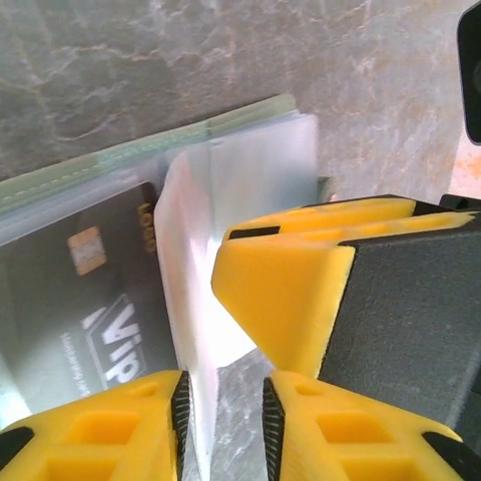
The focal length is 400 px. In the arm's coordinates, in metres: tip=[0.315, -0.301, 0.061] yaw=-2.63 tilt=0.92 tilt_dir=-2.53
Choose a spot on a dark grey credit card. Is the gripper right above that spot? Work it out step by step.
Dark grey credit card: at (56, 302)
Where the gripper would land: (104, 322)
Offset right in the picture ≈ -0.013 m
Offset up in the picture ≈ 0.013 m
Picture right, in the arm's axes = (cos(yaw), sin(yaw)) = (cos(-2.63), sin(-2.63)) = (-0.872, -0.490)
Picture up, in the arm's axes = (-sin(yaw), cos(yaw)) = (0.490, -0.872)
Move = offset right * picture right + offset up * picture up = -0.013 * (-0.872, -0.490) + 0.013 * (0.490, -0.872) = (0.018, -0.005) m
New position = tip + move = (0.315, -0.301) + (0.018, -0.005) = (0.333, -0.306) m
Distance to move = sqrt(0.018^2 + (-0.005)^2) = 0.019 m
Lined up (within 0.02 m)? 0.019 < 0.02, so yes
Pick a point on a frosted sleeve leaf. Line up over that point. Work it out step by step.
Frosted sleeve leaf: at (190, 252)
Where the gripper would land: (104, 322)
Offset right in the picture ≈ 0.034 m
Offset up in the picture ≈ 0.013 m
Picture right, in the arm's axes = (cos(yaw), sin(yaw)) = (cos(-2.63), sin(-2.63)) = (-0.872, -0.490)
Picture up, in the arm's axes = (-sin(yaw), cos(yaw)) = (0.490, -0.872)
Move = offset right * picture right + offset up * picture up = 0.034 * (-0.872, -0.490) + 0.013 * (0.490, -0.872) = (-0.023, -0.028) m
New position = tip + move = (0.315, -0.301) + (-0.023, -0.028) = (0.292, -0.329) m
Distance to move = sqrt((-0.023)^2 + (-0.028)^2) = 0.036 m
Lined up before the move (within 0.02 m)? 0.036 >= 0.02, so no
